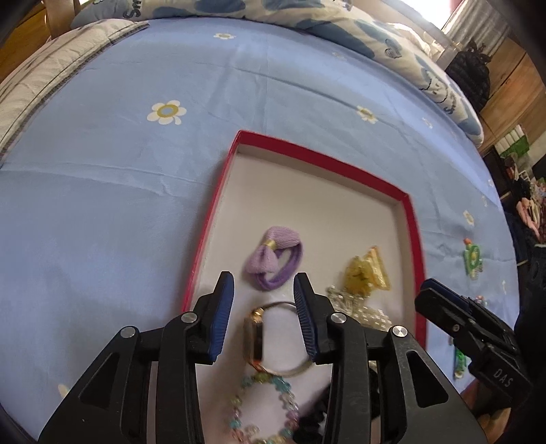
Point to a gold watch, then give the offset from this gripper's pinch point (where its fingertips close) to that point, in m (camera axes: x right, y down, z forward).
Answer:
[259, 336], offset (-0.002, 0.034, -0.012)

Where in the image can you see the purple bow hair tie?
(273, 258)

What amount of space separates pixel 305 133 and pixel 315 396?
0.897ft

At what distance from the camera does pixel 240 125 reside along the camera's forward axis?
0.706 ft

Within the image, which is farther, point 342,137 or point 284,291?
point 342,137

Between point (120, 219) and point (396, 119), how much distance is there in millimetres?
494

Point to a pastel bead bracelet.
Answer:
(262,406)

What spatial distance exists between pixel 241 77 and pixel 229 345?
1.079ft

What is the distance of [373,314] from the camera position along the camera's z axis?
154 mm

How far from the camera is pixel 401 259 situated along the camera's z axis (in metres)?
0.199

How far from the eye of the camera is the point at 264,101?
24.3cm

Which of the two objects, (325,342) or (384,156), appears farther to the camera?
(384,156)

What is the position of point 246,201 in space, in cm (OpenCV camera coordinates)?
(-1.4, -2.1, 18.0)

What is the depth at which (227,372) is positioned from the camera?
0.388ft

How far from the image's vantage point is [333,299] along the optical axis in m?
0.160

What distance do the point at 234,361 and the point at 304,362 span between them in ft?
0.173

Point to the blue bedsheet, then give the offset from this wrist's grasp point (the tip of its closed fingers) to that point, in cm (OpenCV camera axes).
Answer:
[102,205], offset (-13.7, -5.2, 1.1)

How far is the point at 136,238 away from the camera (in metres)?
0.141

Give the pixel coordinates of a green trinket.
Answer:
[472, 259]

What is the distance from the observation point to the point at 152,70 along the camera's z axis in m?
0.227

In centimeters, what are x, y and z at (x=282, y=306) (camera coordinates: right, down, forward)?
(1.5, 6.1, 15.0)

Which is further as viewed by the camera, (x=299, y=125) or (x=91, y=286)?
(x=299, y=125)

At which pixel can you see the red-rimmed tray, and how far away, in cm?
(414, 232), 19.5 cm
